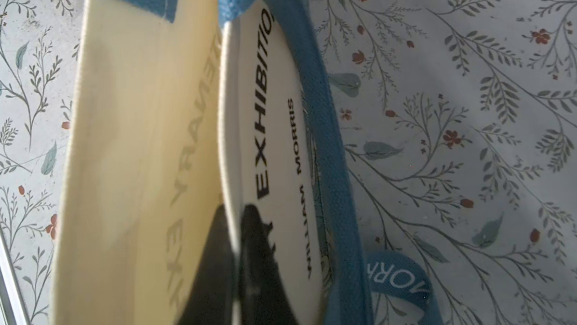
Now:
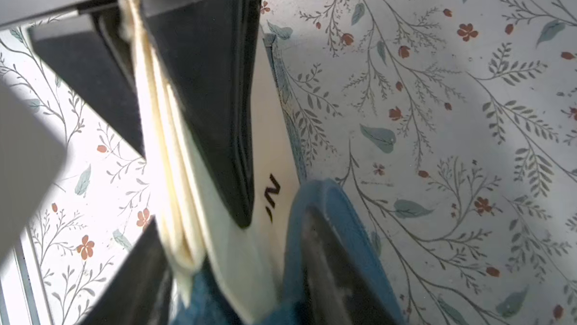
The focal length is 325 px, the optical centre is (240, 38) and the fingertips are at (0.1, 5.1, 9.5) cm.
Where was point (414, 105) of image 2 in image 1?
[376, 46]
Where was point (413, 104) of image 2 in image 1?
[376, 46]
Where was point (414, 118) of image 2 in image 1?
[378, 59]
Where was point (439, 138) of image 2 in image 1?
[403, 77]
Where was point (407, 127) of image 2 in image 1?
[371, 69]
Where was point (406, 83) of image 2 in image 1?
[367, 26]
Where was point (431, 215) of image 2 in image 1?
[401, 153]
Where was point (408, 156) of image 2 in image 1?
[374, 97]
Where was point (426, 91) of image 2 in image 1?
[387, 32]
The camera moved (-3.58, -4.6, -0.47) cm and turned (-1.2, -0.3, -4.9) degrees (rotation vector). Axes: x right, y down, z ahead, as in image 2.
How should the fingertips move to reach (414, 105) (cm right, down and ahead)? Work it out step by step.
Match in image 1: (376, 46)
Lens distortion: small, but non-square pixels can throw off triangulation
Estimated depth ≈ 30.0 cm
Right of the camera ≈ 16.1 cm
Down from the camera ≈ 5.8 cm
From the fingertips = (right, down, depth) - fingertips = (16.1, 5.8, 30.0) - (0.1, 5.1, 9.5) = (16.0, 0.7, 20.5) cm
Would the fingertips close on that exact spot? no
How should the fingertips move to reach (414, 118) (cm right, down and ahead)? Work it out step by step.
Match in image 1: (378, 59)
Lens distortion: small, but non-square pixels can throw off triangulation
Estimated depth ≈ 29.8 cm
Right of the camera ≈ 16.1 cm
Down from the camera ≈ 6.9 cm
From the fingertips = (right, down, depth) - fingertips = (16.1, 6.9, 29.8) - (0.1, 5.1, 9.5) = (16.0, 1.8, 20.3) cm
Would the fingertips close on that exact spot? no
